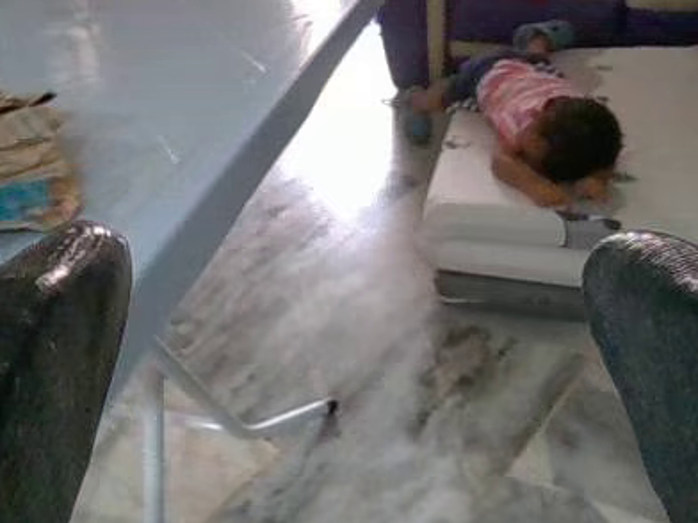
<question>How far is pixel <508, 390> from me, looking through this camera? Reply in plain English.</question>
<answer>The range from the camera to pixel <508, 390> is 1261 mm.</answer>
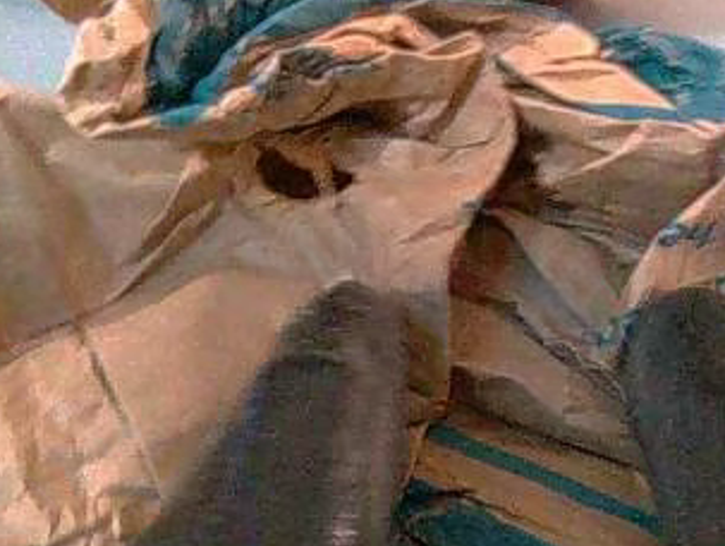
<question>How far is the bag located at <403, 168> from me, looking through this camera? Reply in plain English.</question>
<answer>The range from the camera to the bag located at <403, 168> is 117 mm.</answer>
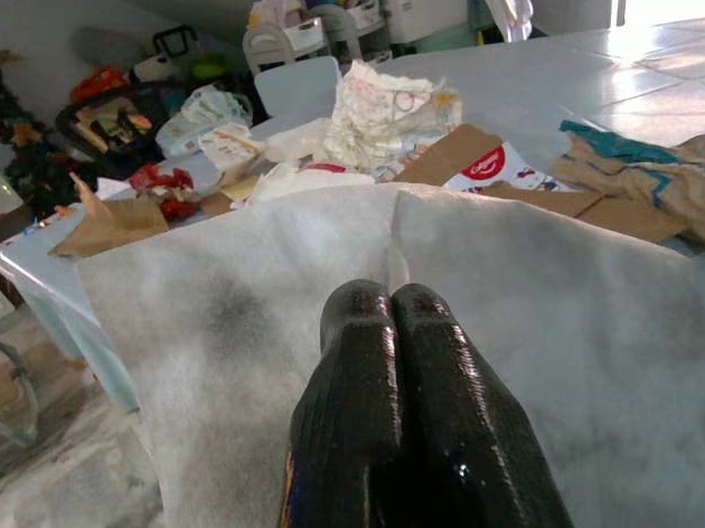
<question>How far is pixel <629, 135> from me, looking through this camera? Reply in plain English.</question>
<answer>The range from the camera to pixel <629, 135> is 350 mm.</answer>
